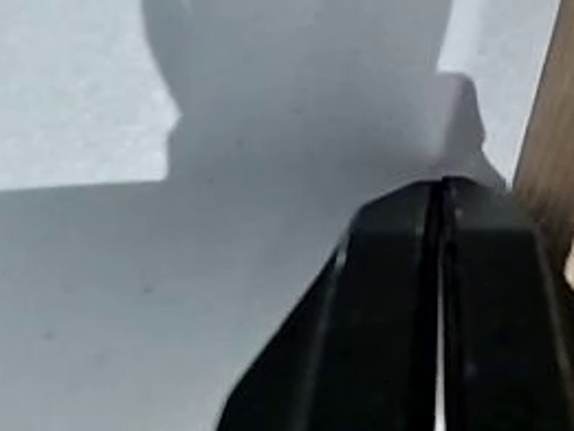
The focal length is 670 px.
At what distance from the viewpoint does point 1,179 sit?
99 mm

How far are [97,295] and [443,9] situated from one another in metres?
0.062

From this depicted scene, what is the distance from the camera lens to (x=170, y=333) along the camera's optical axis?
0.338 feet

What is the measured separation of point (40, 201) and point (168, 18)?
0.030 metres

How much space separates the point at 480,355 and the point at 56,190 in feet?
0.205

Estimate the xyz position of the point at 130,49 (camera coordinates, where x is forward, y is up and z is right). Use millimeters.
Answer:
(94, 22, -20)

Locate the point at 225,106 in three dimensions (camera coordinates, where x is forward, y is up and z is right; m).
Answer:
(0.095, 0.015, -0.008)

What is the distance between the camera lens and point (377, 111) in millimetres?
93

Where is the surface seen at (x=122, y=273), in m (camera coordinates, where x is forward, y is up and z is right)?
(0.101, -0.008, -0.022)

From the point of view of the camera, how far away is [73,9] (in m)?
0.093

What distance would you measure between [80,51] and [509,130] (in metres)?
0.059

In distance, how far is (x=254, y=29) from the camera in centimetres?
9.2

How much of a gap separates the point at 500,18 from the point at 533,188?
0.025 metres

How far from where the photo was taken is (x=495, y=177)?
96 mm

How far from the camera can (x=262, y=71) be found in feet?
0.305

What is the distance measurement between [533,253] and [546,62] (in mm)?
32

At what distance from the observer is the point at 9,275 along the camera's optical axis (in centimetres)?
10.2

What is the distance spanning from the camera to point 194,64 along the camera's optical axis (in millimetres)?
94
